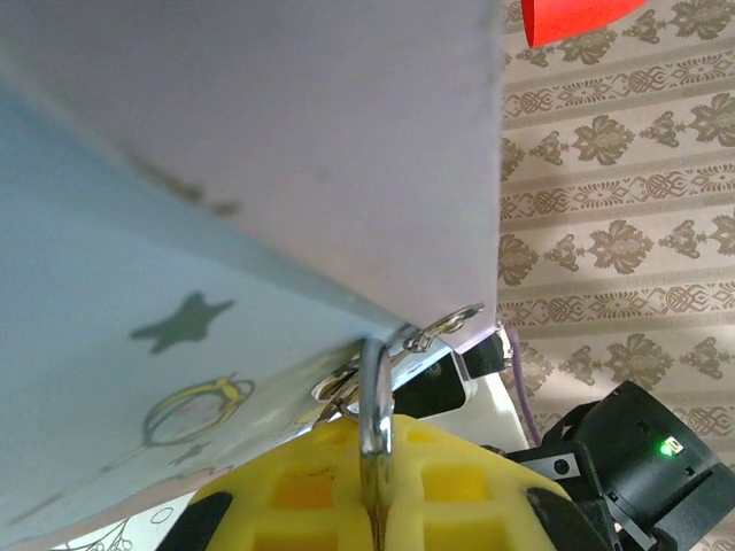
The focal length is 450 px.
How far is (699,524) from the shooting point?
0.697 feet

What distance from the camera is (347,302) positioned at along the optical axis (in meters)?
0.071

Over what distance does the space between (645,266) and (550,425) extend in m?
0.226

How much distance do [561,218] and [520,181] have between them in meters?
0.071

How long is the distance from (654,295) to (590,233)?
104mm

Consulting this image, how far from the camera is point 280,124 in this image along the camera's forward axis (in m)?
0.040

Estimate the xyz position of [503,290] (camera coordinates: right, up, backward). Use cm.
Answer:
(17.1, -1.9, -58.0)

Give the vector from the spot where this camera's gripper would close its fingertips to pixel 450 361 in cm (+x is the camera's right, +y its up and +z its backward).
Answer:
(3.4, -0.4, -11.1)

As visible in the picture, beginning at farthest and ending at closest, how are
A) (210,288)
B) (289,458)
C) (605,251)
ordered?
(605,251), (289,458), (210,288)

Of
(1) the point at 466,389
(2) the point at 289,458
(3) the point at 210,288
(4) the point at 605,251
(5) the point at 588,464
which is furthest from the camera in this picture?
(4) the point at 605,251

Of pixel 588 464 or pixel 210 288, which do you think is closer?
pixel 210 288

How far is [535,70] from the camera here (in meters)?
0.607

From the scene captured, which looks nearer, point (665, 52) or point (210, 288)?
point (210, 288)

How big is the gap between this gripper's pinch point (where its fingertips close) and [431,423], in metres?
0.124

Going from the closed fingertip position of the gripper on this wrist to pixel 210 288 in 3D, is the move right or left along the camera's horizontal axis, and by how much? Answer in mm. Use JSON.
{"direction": "left", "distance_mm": 21}

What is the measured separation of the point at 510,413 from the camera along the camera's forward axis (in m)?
0.204

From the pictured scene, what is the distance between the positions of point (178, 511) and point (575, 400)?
495 millimetres

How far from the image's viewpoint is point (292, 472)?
7.1 cm

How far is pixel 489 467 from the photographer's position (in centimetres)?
6.9

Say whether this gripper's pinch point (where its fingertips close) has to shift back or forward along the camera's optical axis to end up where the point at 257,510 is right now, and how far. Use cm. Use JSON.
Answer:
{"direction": "back", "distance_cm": 3.4}

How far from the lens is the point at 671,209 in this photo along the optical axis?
54.3cm

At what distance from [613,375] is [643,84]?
37.3cm

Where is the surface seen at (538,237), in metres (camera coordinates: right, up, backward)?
(0.216, 0.051, -0.579)

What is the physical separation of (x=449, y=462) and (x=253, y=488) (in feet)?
0.101

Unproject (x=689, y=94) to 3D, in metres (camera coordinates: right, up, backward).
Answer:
(0.398, 0.227, -0.554)

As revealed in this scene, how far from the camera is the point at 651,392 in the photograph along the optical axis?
523 mm

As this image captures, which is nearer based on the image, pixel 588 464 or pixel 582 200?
pixel 588 464
